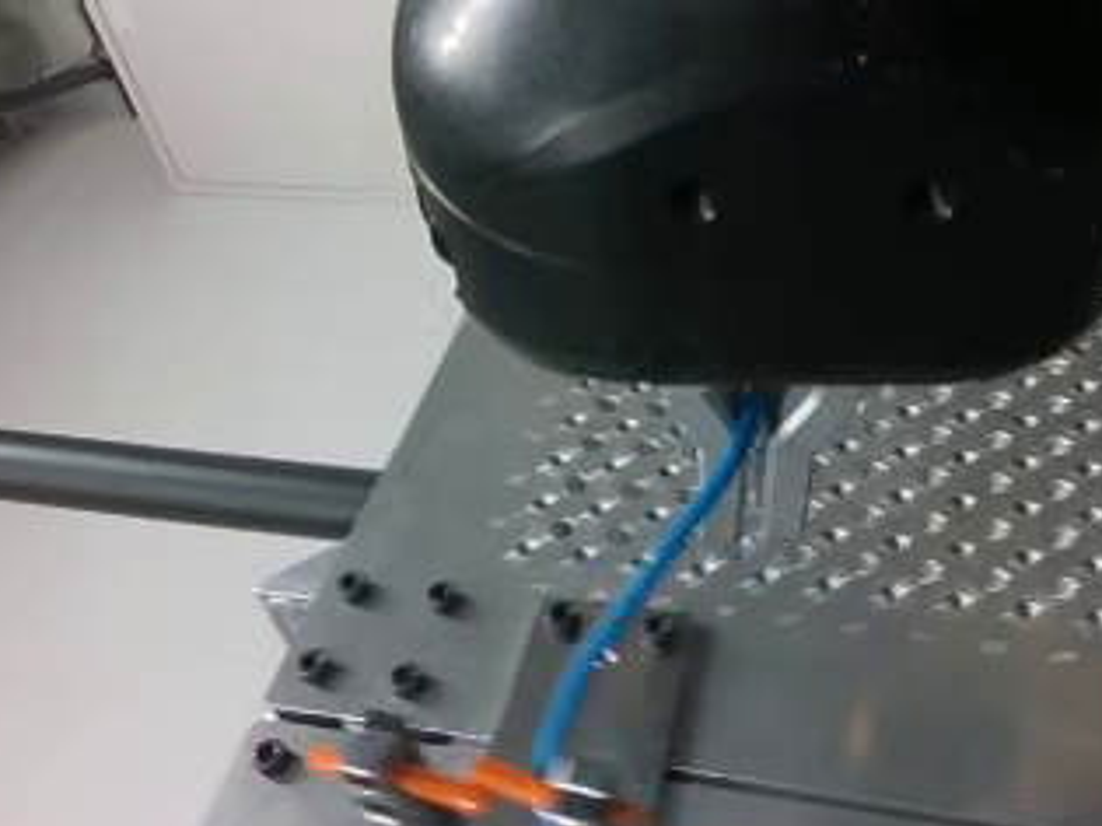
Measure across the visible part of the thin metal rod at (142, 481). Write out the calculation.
Physical size ≈ 2.7 cm
Endpoints: (139, 514), (147, 448)
Apparent size = √((147 − 139)² + (514 − 448)²) = 66 px
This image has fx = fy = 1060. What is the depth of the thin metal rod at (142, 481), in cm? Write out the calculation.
Depth = focal length × physical size / apparent size = 1060 × 2.7 / 66 = 43.4 cm
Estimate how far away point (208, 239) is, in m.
1.715
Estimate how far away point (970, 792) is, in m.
0.285
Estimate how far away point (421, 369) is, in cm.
146.9
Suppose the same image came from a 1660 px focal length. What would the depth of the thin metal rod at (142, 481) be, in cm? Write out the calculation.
Depth = focal length × physical size / apparent size = 1660 × 2.7 / 66 = 67.9 cm
